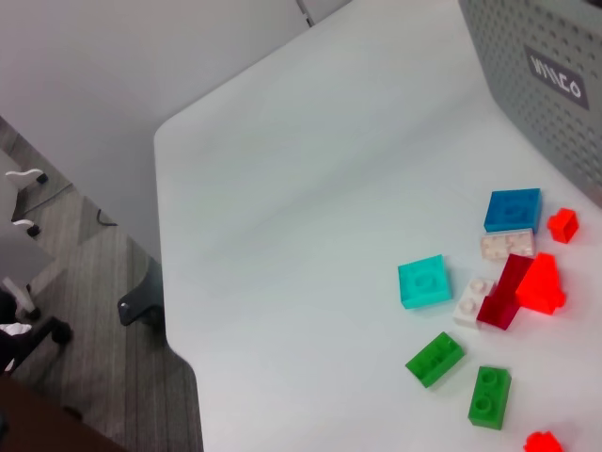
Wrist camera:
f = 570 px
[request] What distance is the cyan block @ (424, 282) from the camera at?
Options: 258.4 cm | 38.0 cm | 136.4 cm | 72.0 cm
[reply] 38.0 cm
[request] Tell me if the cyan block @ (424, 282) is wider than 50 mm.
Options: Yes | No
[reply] No
